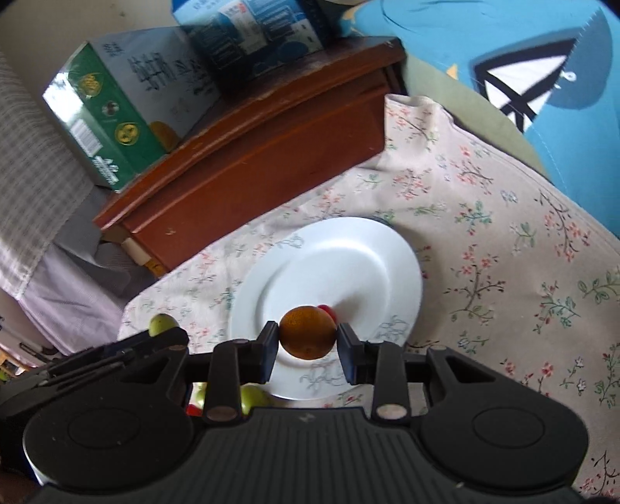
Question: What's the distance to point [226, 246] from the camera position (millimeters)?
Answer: About 416 mm.

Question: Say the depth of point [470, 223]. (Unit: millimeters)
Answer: I'd estimate 256 mm.

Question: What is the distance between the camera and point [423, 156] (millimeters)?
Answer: The depth is 323 mm.

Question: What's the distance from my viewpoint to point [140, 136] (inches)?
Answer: I'd say 11 in.

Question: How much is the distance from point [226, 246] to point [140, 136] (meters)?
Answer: approx 0.20 m

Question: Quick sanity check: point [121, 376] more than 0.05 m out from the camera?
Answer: Yes.

